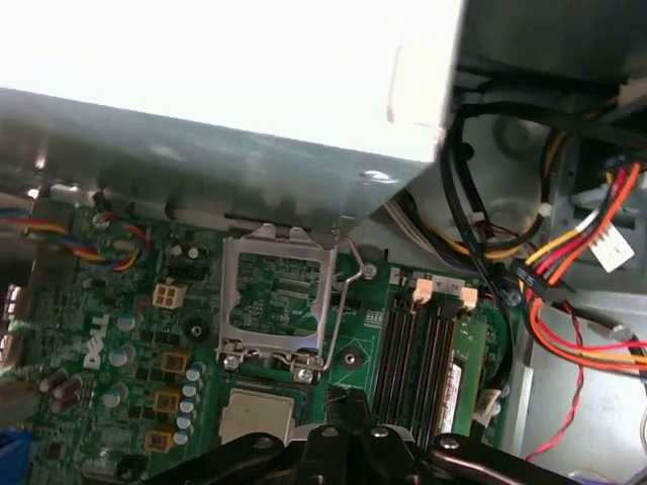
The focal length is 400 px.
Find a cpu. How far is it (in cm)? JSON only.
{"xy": [257, 417], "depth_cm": 18.5}
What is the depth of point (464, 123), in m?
0.211
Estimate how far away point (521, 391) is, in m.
0.206
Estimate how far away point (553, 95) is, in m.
0.212
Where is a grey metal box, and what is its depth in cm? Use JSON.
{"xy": [202, 151], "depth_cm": 7.3}
